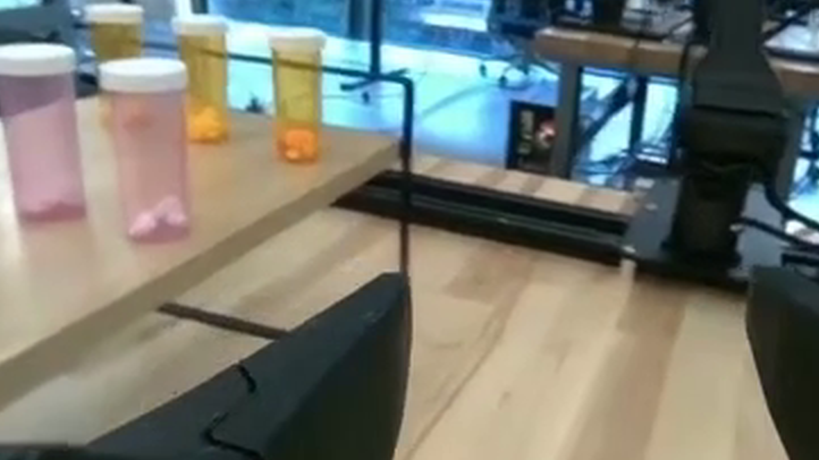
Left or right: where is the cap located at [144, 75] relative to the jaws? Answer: left
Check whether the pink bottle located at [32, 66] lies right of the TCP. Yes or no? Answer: no
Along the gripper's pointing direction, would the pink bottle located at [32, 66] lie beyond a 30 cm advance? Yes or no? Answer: no
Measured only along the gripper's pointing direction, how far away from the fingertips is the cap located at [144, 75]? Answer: ~15.5 cm
